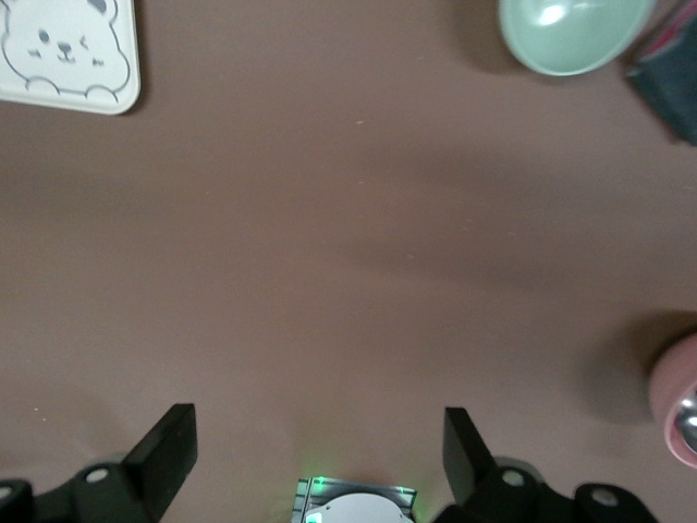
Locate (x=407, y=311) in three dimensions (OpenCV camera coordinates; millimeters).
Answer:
(71, 60, 532)

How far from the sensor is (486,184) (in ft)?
1.504

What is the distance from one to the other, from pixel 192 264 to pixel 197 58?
226 millimetres

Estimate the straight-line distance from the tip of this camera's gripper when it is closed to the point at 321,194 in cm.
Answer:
32.9

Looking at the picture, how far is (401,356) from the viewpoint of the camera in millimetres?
564

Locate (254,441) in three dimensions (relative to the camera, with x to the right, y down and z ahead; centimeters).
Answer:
(-14.7, 27.1, 63.7)

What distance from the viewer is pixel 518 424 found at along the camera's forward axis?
2.040ft

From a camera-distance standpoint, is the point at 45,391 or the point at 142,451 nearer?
the point at 142,451

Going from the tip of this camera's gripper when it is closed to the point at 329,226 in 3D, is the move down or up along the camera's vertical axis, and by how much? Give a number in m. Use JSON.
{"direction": "up", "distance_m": 0.102}

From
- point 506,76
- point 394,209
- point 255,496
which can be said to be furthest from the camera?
point 255,496

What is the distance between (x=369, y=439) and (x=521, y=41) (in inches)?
21.56

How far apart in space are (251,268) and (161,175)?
0.141 meters

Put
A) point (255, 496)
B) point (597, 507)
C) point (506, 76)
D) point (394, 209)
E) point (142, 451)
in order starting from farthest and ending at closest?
1. point (255, 496)
2. point (394, 209)
3. point (506, 76)
4. point (142, 451)
5. point (597, 507)

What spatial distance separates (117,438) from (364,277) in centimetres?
46.4

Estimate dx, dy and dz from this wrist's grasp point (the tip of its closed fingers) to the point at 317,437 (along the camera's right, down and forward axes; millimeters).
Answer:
(-40, 203, 470)

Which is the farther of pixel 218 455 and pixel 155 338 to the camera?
pixel 218 455

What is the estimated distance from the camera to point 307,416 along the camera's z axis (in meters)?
0.614

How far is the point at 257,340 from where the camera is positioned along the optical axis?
552 millimetres

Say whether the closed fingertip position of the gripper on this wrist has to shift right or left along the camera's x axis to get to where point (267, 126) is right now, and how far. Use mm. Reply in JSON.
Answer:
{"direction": "left", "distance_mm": 75}

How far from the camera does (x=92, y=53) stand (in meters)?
0.397

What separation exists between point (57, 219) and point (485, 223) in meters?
0.487

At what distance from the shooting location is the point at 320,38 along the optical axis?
39.5cm

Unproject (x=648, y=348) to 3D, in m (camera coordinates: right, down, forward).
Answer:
(0.397, 0.113, 0.558)

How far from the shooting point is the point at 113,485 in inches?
4.05

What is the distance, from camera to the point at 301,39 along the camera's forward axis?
0.395 metres

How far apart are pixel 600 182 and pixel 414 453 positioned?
1.521ft

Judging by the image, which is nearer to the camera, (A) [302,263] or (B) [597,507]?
(B) [597,507]
